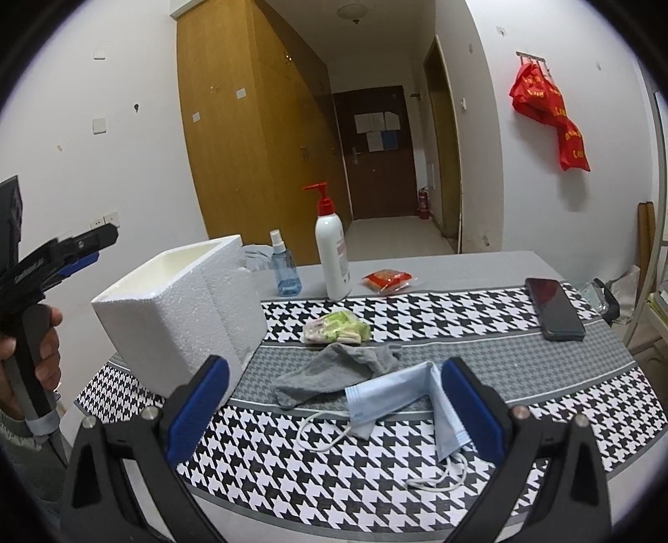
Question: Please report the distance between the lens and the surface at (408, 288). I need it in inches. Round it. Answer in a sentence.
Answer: In this image, the depth of the surface at (408, 288) is roughly 18 inches.

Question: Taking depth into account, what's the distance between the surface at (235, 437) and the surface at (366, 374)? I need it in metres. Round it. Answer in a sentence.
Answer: Measured point to point, the surface at (235, 437) and the surface at (366, 374) are 0.17 metres apart.

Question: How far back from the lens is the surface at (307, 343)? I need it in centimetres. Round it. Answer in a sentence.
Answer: The range from the camera to the surface at (307, 343) is 36 centimetres.

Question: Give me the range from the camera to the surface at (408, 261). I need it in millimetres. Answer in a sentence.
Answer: The estimated depth of the surface at (408, 261) from the camera is 546 millimetres.

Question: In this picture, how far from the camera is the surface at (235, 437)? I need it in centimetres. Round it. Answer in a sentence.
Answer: In camera coordinates, the surface at (235, 437) has a depth of 23 centimetres.

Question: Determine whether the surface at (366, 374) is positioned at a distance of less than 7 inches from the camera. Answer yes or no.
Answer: no

